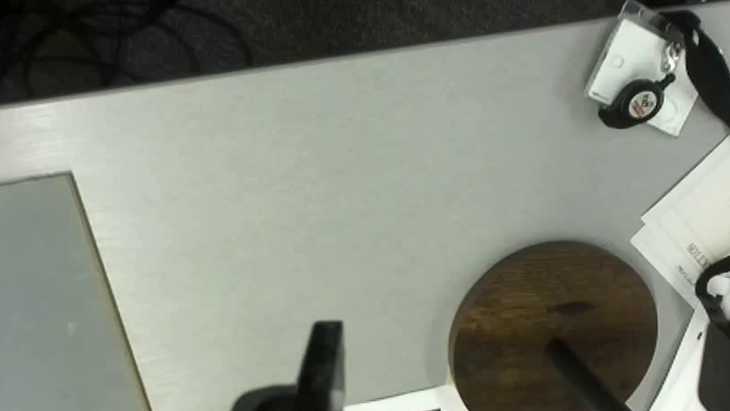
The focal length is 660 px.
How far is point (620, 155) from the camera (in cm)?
48.2
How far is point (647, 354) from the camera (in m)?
0.530
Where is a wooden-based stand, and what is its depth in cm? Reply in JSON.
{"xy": [533, 320], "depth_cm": 50.1}
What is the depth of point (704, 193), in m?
0.502
